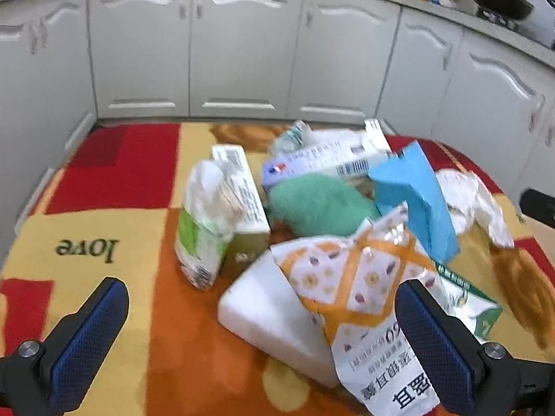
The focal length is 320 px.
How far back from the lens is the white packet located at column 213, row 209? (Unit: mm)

It's 188 millimetres away.

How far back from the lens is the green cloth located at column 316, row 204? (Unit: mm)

It's 242 millimetres away.

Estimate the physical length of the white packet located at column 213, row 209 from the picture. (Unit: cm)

Looks like 8 centimetres.

